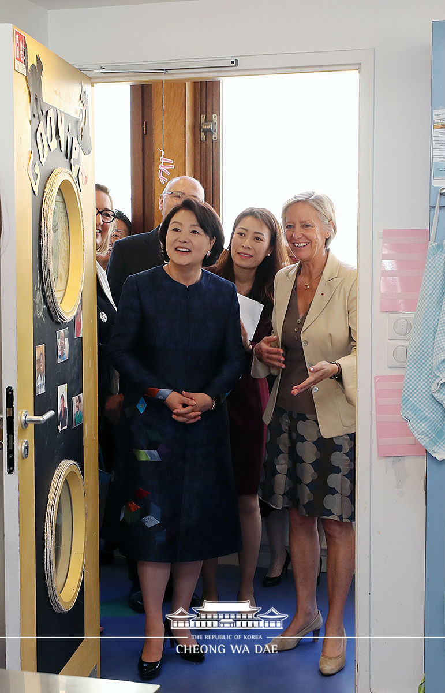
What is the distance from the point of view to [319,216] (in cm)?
227

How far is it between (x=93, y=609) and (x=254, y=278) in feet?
4.21

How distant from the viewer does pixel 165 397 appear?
2.32 meters

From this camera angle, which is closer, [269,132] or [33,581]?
[33,581]

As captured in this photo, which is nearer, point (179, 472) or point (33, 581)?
point (33, 581)

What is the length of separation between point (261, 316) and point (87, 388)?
2.13 ft

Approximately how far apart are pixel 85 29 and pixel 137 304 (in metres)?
0.94

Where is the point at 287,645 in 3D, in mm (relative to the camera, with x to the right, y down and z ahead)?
(231, 1066, 2412)

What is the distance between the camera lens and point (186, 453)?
7.73 feet

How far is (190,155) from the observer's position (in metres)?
2.30

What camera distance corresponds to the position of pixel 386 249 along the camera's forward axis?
217cm

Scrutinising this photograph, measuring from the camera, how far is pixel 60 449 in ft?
6.73

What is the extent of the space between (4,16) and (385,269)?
4.64 feet

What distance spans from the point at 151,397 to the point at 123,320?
289 millimetres

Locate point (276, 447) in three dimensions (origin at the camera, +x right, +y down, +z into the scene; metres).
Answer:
(0.19, 0.35, 2.37)

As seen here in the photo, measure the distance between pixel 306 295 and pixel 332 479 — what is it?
0.64 m

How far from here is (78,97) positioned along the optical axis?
7.11ft

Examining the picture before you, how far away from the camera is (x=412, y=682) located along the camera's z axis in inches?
87.8

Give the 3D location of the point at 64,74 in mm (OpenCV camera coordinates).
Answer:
(-479, -828, 2055)

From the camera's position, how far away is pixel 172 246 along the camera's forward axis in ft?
7.70

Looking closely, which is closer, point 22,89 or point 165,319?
point 22,89
